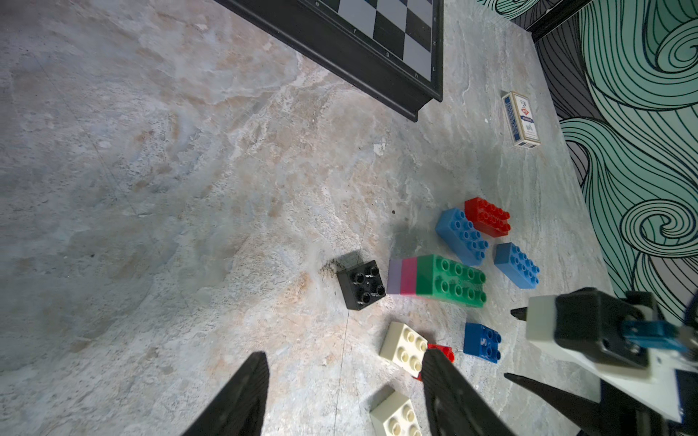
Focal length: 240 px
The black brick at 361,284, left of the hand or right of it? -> right
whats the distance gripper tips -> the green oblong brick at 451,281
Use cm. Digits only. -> 14.5
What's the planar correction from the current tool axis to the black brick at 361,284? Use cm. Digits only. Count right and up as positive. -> [1.4, -4.9]
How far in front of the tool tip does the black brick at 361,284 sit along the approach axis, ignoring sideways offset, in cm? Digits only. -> 10.0
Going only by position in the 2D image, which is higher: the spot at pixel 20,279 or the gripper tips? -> the spot at pixel 20,279
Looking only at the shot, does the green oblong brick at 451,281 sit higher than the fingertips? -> yes
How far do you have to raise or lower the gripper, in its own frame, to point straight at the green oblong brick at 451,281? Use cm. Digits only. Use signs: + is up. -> -4.8
